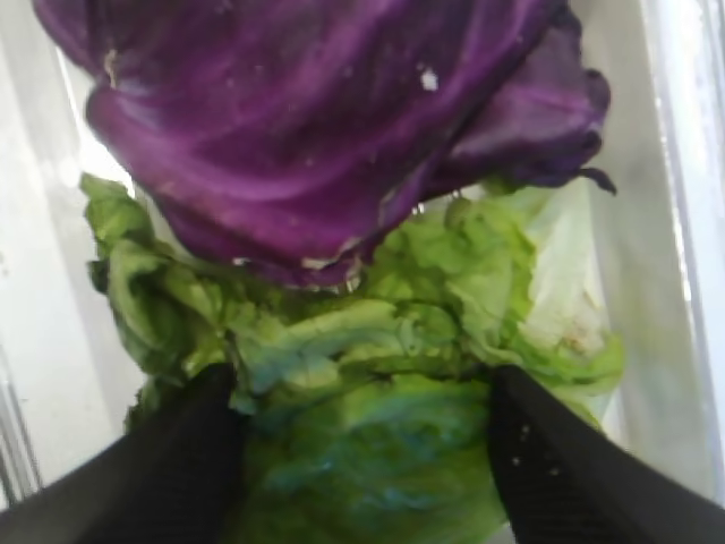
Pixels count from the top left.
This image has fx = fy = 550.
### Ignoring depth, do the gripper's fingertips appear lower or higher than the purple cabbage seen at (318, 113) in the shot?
In the shot, the gripper's fingertips appear lower than the purple cabbage seen at (318, 113).

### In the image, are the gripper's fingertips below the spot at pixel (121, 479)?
Nope.

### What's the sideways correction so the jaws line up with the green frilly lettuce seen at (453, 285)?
About 18 mm to the right, I think.

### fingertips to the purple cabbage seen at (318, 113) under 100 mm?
yep

